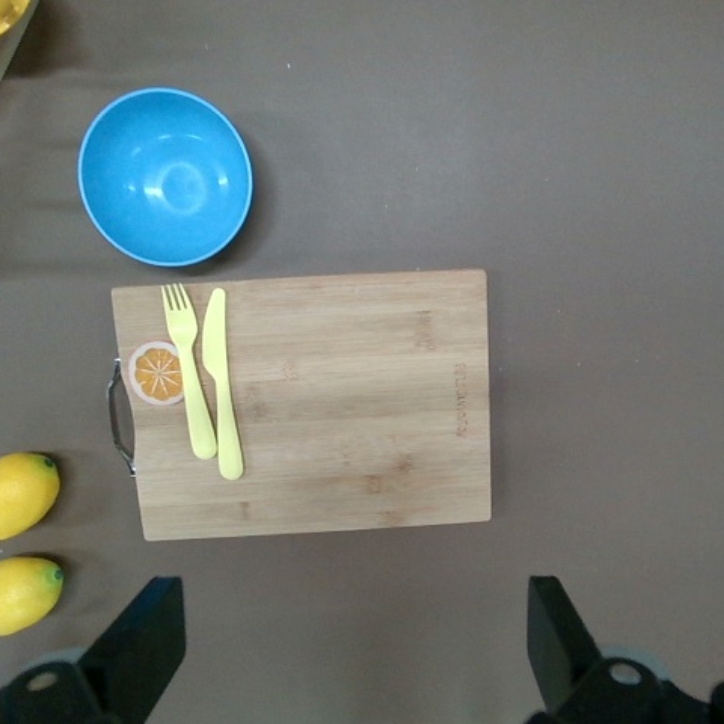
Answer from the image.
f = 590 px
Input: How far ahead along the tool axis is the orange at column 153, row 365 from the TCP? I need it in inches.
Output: Estimated 14.0 in.
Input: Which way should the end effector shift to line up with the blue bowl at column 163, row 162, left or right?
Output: Looks like left.
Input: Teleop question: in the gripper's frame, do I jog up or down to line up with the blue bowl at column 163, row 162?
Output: Go up.
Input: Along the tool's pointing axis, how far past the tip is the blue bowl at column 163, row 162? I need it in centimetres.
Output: Around 34.3 cm to go.
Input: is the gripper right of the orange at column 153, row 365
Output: Yes
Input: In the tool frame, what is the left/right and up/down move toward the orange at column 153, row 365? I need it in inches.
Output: You'd move 8.0 in to the left and 1.3 in up.
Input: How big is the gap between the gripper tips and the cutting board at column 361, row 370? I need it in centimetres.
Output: 36.9 cm in a straight line.
